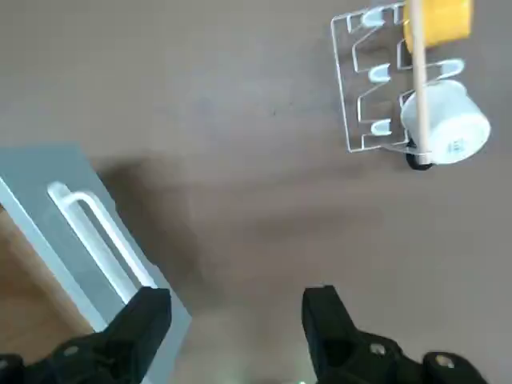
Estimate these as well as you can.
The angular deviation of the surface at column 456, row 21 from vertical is 66 deg.
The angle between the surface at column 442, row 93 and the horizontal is 53 deg.
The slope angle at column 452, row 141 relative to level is 31 deg.
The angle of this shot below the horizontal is 77 deg.
